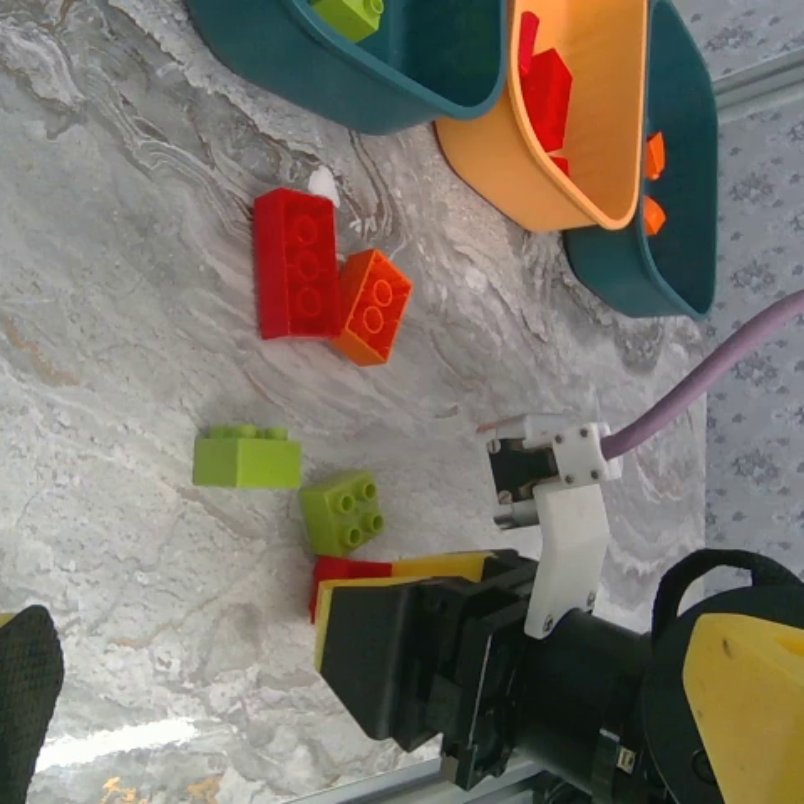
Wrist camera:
If the arm was aimed at the loose lime green brick at (245, 458) but stopped at the orange brick at (374, 305), on which side of its target did it miss, right or left? Answer in JSON.
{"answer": "right"}
If you convert top-origin pixel y to y-up coordinates using y' = height - y, which has the larger y', the loose lime green brick at (245, 458) or the orange brick at (374, 305)? Answer in JSON.
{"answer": "the orange brick"}
Sweeping your gaze from the left side of the picture, which of the orange brick at (374, 305) or the loose lime green brick at (245, 458) would you notice earlier? Answer in JSON.
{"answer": "the loose lime green brick"}
